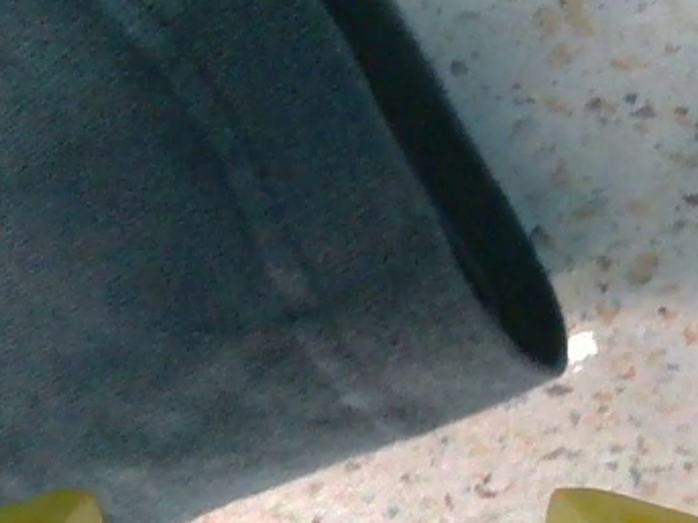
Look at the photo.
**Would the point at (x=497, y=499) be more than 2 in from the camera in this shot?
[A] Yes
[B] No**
[A]

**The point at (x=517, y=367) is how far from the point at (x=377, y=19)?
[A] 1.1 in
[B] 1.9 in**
[B]

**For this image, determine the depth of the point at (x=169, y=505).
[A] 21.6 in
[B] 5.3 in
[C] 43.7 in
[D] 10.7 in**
[B]

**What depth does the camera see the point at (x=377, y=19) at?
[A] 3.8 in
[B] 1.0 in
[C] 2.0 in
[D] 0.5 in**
[A]

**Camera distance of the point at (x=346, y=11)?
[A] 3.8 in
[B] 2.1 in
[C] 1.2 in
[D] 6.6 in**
[A]

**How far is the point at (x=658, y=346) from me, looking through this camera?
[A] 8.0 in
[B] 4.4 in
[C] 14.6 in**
[B]

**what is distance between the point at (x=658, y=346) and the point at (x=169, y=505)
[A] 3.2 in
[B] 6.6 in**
[A]

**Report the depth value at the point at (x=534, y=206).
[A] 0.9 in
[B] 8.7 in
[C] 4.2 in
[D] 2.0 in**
[C]

